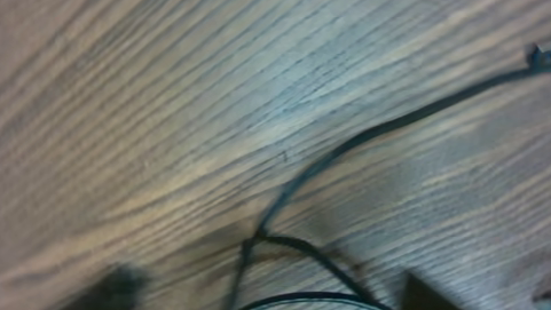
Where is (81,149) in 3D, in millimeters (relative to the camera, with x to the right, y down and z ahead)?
(-114, -3, 217)

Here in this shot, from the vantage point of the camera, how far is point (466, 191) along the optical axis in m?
0.189

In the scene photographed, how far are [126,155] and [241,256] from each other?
0.088 metres

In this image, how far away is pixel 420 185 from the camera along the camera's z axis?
192 mm

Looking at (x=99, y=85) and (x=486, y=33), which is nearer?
(x=486, y=33)

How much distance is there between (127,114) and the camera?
0.695 feet

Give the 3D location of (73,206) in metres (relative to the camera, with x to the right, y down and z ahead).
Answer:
(-0.120, 0.031, 0.220)

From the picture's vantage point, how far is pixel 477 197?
188 mm

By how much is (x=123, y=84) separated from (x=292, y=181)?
112 mm

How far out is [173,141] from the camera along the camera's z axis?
0.209m

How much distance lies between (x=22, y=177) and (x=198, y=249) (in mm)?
119

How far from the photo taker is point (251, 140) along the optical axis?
20.3 centimetres

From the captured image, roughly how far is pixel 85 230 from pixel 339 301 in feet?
0.499

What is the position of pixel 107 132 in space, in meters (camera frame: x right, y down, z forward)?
(-0.098, -0.013, 0.214)

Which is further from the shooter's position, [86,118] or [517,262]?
[86,118]

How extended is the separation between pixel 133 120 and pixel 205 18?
0.232ft

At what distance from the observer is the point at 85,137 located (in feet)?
0.710

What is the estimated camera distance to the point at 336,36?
194 millimetres

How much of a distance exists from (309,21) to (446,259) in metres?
0.143

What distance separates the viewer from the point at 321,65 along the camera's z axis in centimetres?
19.6
